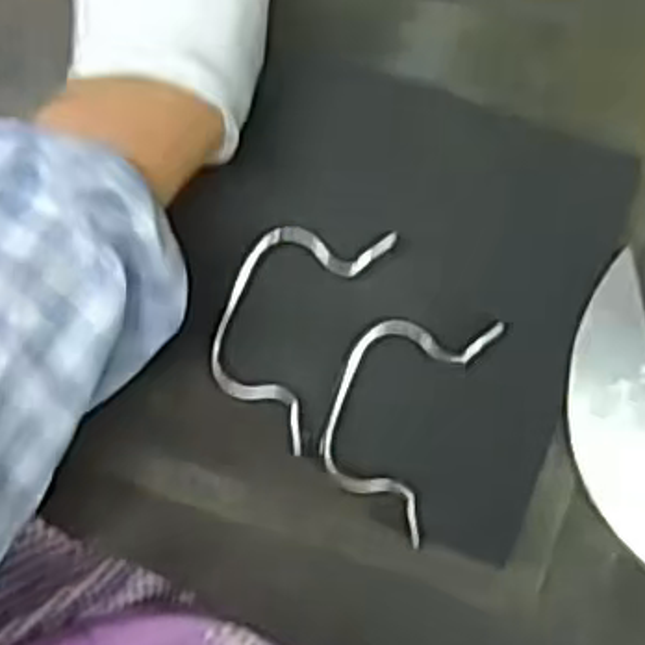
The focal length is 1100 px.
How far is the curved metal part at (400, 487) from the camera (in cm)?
44.9
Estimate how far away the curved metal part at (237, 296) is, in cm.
44.8
